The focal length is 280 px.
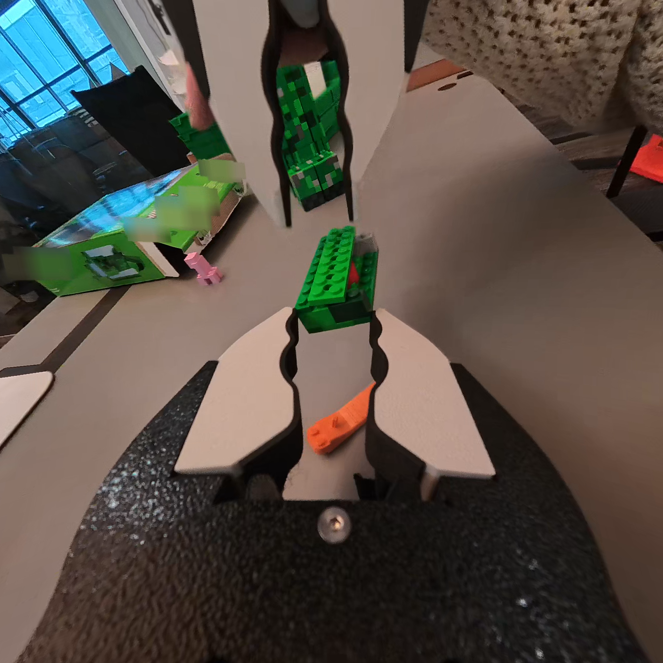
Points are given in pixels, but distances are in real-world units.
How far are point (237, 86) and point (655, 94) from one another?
0.28 m

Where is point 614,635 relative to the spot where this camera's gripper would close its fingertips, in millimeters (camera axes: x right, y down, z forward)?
(41, 54, -103)

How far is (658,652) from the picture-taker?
0.09 meters

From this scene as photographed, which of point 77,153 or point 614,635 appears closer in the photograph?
point 614,635

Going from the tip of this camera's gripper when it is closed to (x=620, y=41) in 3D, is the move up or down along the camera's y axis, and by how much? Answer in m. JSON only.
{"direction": "up", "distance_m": 0.177}

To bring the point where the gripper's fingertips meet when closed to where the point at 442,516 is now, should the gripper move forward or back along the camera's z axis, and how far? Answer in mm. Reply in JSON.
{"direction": "back", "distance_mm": 93}

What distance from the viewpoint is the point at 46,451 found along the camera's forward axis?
0.800ft

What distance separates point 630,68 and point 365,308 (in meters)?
0.27

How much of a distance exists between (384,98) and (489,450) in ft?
0.41

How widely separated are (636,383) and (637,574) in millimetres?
84

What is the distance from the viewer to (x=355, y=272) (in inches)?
5.48

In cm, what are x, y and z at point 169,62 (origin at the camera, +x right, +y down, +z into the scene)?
(-26.4, -43.8, 45.3)

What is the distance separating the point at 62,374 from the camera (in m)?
0.32

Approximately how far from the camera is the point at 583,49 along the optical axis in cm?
18.5

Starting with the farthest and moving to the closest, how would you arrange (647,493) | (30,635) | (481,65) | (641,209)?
(641,209) > (481,65) > (30,635) > (647,493)

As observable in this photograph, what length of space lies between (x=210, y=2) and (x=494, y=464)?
16.6 centimetres

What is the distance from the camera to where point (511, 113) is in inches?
15.26

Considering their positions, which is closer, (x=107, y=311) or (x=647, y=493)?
(x=647, y=493)

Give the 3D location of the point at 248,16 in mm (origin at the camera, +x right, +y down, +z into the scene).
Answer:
(-29, -109, 97)

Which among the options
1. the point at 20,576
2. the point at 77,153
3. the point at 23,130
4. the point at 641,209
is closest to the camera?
the point at 20,576

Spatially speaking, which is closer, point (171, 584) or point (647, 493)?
point (171, 584)

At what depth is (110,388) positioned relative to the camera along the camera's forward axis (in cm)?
27.4

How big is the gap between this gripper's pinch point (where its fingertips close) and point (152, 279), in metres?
0.37

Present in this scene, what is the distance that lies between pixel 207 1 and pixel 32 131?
484.5 cm

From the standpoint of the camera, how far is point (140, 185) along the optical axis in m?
0.51

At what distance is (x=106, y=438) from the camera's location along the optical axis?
231 mm

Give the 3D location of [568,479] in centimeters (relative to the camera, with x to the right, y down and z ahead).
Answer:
(10.7, 6.7, 12.6)
